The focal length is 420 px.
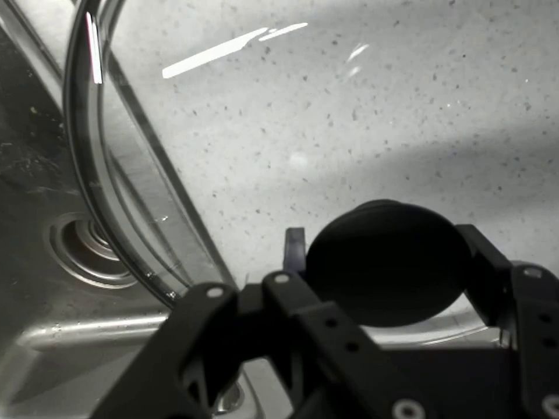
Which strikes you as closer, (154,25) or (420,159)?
(154,25)

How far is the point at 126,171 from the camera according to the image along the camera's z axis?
0.822ft

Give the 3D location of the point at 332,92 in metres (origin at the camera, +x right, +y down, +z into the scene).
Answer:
(0.026, -0.057, 0.205)

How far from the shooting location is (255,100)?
213 millimetres

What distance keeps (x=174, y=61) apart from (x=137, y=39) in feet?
0.062

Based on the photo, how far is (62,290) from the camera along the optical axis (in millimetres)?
544

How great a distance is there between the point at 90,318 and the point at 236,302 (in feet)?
1.683

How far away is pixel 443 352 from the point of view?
0.297 feet

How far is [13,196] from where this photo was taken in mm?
461

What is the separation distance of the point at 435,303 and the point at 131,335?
18.71 inches

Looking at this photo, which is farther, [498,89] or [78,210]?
[78,210]

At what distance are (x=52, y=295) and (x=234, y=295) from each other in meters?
0.518

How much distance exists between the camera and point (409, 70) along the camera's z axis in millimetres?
192

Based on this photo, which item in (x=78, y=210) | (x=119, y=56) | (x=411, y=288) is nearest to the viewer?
(x=411, y=288)

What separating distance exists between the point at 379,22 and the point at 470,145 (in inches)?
3.06

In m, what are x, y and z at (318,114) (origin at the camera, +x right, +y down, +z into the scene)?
(0.020, -0.048, 0.213)

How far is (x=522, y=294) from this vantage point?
10.3 cm

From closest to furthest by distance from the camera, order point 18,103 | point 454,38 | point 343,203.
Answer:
1. point 454,38
2. point 343,203
3. point 18,103

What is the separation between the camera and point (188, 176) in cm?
24.8

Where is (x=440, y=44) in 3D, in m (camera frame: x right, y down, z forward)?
(0.071, -0.073, 0.183)

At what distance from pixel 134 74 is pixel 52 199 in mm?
299

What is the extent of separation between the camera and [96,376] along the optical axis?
523mm

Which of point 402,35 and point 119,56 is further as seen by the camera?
point 119,56
